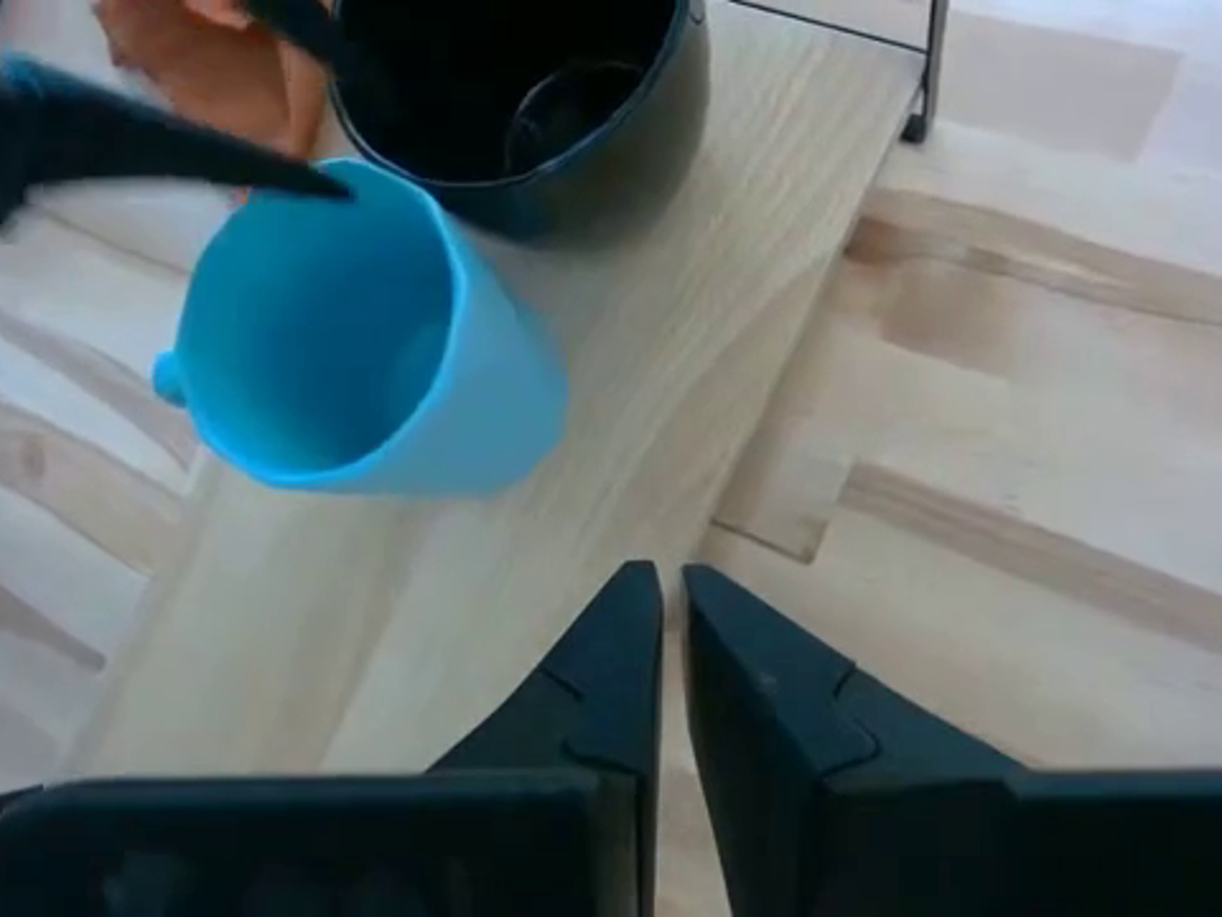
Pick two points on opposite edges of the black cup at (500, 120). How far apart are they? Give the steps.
Actual size: about 10.3 cm
Edge pixels: (342, 120), (703, 120)
Apparent size = 703 - 342 = 361 px
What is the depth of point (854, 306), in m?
0.314
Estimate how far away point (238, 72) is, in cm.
42.1
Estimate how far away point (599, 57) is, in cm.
30.1
